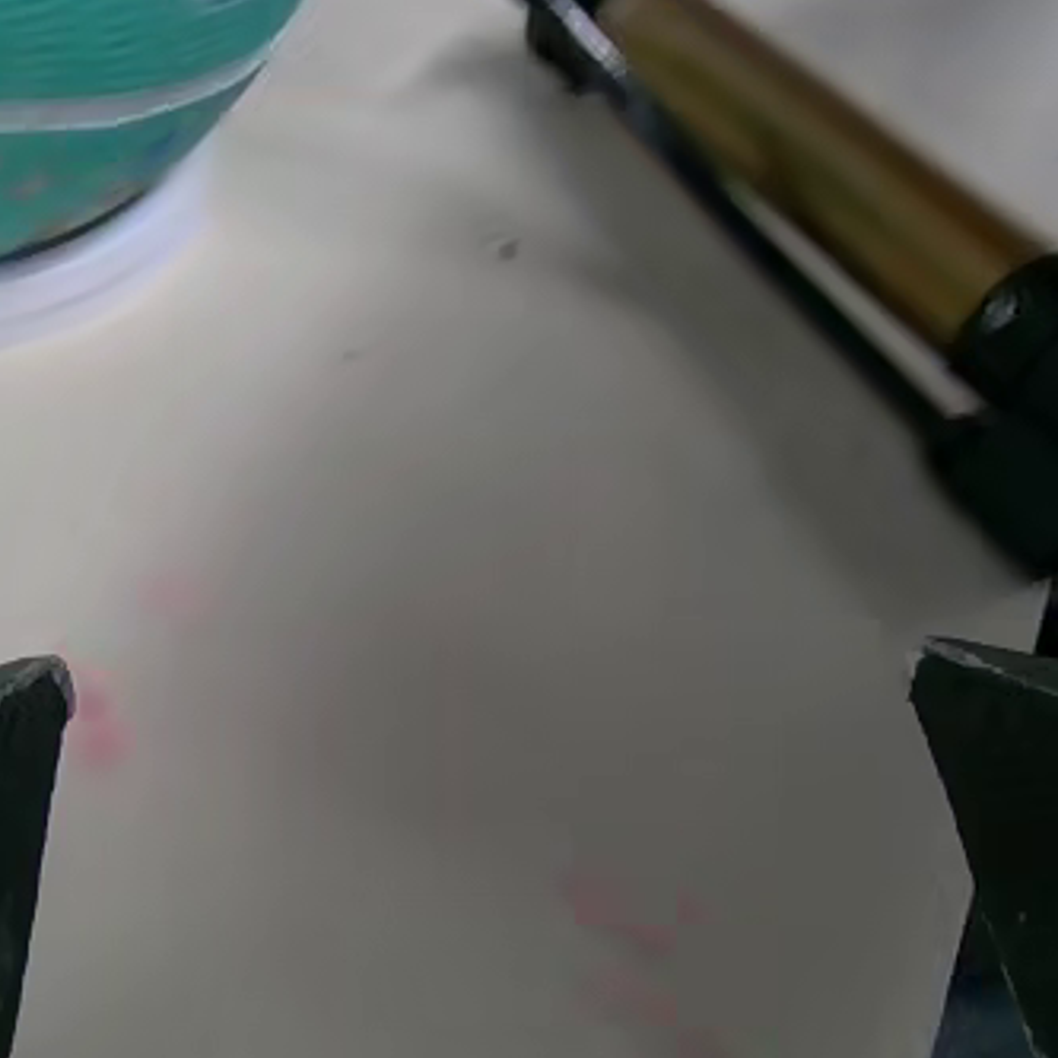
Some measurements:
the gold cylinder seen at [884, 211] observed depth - 23.4 cm
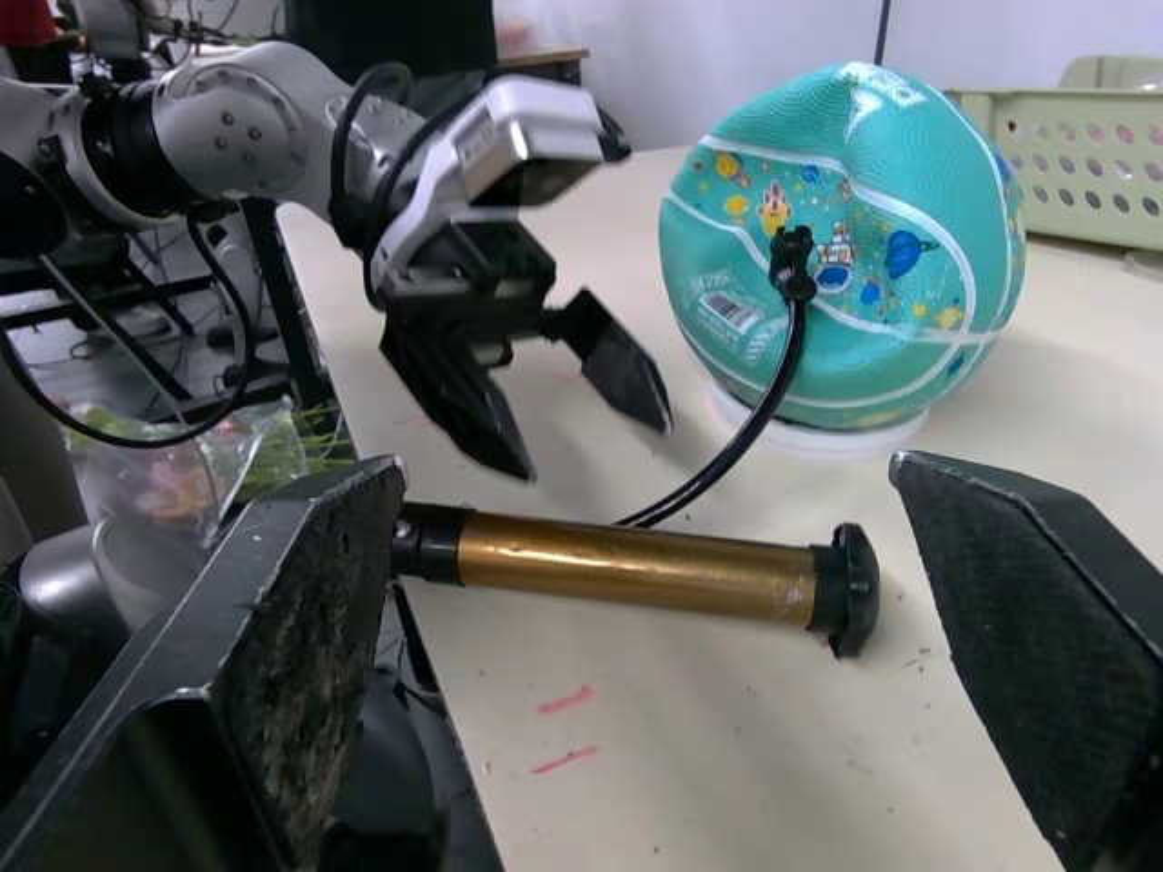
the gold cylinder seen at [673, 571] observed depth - 25.3 cm
